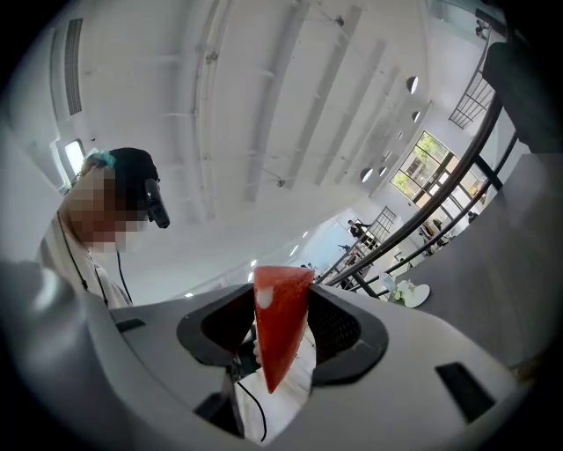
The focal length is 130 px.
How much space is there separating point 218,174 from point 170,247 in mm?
1668

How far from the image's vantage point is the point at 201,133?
1394 millimetres

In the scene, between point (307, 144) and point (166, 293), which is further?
point (307, 144)

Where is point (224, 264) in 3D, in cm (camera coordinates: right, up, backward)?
(-106.4, -78.7, -233.9)

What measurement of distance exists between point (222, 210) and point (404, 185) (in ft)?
24.30

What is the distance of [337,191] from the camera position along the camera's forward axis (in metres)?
5.03

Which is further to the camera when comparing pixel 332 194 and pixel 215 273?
pixel 332 194

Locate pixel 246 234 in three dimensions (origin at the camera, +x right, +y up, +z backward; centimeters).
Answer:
(-75.3, -26.1, -283.7)

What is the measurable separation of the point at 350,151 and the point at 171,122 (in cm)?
485.2

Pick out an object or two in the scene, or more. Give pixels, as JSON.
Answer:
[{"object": "red slice", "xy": [280, 326]}]

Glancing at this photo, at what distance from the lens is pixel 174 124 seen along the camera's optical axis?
1.17 m

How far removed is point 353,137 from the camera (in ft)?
11.43

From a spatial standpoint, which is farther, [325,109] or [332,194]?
[332,194]

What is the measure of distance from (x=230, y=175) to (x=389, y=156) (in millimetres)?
5929

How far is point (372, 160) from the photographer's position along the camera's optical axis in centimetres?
485.7

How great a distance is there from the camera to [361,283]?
3.724 ft

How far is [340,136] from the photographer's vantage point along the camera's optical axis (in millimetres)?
3301

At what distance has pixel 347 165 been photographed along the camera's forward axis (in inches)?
177.70
